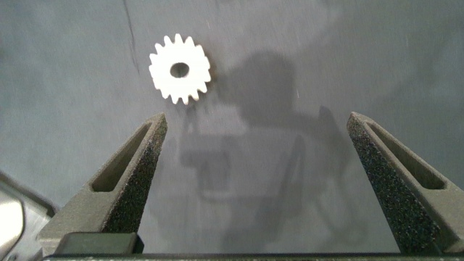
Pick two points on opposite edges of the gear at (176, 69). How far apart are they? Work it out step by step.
Physical span: about 4.1 cm
Opposite edges: (152, 77), (208, 60)
Apparent span = sqrt((208 - 152)^2 + (77 - 60)^2) = 59 px
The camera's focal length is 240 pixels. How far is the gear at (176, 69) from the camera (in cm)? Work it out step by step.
Depth = focal length * physical span / apparent span = 240 * 4.1 / 59 = 16.7 cm
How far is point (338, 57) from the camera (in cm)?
16.9
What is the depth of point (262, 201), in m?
0.202
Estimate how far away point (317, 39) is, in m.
0.168
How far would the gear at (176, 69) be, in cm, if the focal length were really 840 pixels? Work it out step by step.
Depth = focal length * physical span / apparent span = 840 * 4.1 / 59 = 58.4 cm
